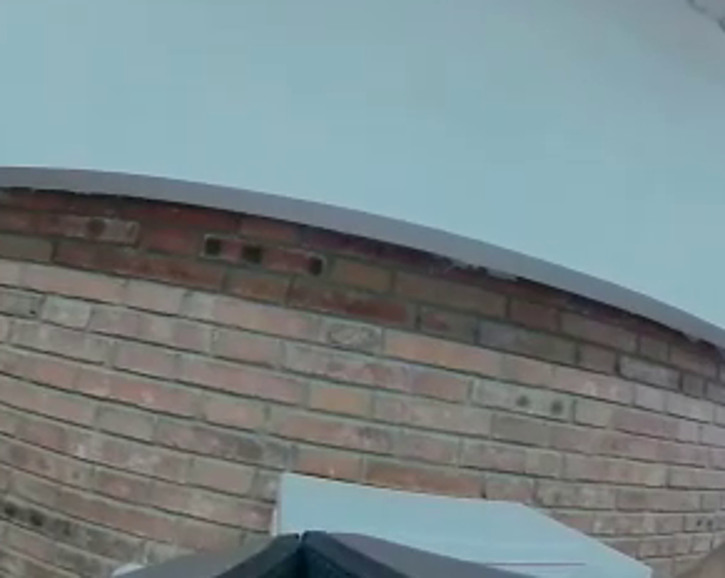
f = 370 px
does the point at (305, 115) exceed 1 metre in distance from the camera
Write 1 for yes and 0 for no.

0

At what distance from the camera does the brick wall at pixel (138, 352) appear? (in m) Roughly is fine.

The distance from the camera to the brick wall at pixel (138, 352) is 0.60 metres.

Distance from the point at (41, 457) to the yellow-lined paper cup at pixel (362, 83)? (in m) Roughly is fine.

No yellow-lined paper cup in view, so I can't say.

